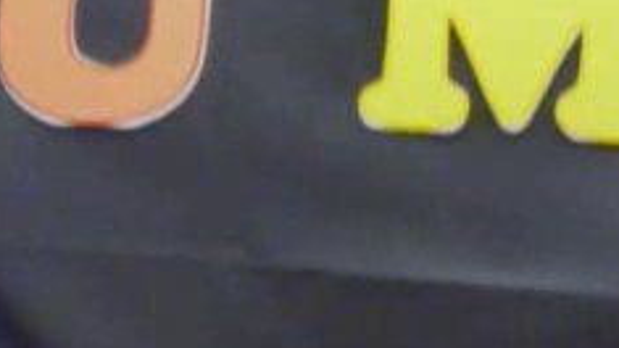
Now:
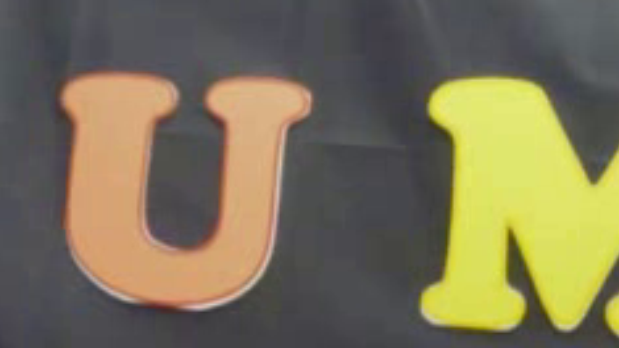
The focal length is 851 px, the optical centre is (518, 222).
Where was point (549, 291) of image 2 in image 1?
[494, 89]
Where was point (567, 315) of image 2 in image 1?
[514, 114]
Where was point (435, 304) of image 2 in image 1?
[374, 106]
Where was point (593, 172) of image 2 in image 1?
out of view
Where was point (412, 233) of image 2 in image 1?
[348, 33]
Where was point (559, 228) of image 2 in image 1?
[504, 21]
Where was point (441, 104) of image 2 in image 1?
out of view
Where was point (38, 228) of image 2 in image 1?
out of view
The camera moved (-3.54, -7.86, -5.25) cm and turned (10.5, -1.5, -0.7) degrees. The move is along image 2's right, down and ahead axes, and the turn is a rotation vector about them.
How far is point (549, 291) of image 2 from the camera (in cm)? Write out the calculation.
Same point in image 1: (494, 89)
Lens distortion: too large to triangulate
Depth ≈ 92.4 cm
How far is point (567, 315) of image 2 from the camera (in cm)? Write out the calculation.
Same point in image 1: (514, 114)
Lens distortion: too large to triangulate
Depth ≈ 92.0 cm
